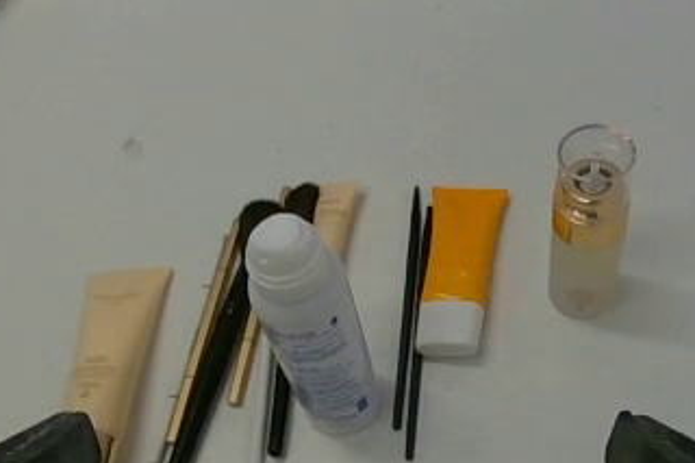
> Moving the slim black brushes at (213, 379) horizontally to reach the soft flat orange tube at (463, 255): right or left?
right
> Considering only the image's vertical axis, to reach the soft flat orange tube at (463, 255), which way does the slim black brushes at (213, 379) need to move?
up
